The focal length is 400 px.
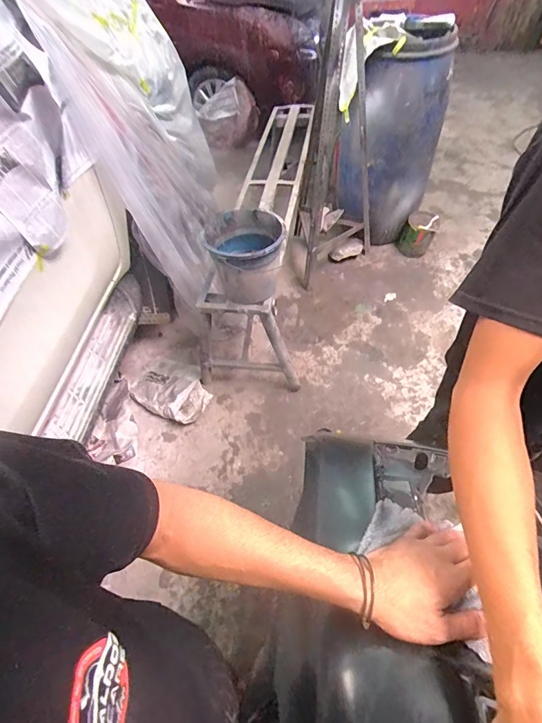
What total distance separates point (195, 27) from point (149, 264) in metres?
1.429

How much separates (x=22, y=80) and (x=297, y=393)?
52.52 inches

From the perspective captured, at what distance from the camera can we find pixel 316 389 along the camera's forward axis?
1.761 metres

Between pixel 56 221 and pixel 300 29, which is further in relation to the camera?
pixel 300 29

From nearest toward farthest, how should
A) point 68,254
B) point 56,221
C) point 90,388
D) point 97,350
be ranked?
point 56,221 → point 68,254 → point 90,388 → point 97,350

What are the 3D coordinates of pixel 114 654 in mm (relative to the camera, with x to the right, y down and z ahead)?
(-99, 184, 250)

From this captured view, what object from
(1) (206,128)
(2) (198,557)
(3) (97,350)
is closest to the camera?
(2) (198,557)

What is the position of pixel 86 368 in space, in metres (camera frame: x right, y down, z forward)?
(-0.571, 0.020, 1.230)

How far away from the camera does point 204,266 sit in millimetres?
1583

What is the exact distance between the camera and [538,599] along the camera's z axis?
32.6 centimetres

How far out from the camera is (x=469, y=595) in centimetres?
42.3

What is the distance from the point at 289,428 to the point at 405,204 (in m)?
1.252

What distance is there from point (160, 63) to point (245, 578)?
1467 millimetres

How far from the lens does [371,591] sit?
403 millimetres

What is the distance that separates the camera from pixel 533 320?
1.278 ft

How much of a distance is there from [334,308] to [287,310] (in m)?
0.266

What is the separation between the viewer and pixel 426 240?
2049 millimetres

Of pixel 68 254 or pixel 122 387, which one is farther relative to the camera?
pixel 122 387

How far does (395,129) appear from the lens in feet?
5.304

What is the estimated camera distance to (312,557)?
40.7 cm

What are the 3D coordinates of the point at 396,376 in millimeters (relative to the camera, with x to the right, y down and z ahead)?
(563, 66, 1777)

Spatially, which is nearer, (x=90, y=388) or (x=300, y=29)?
(x=90, y=388)

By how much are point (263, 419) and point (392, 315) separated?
0.854 metres
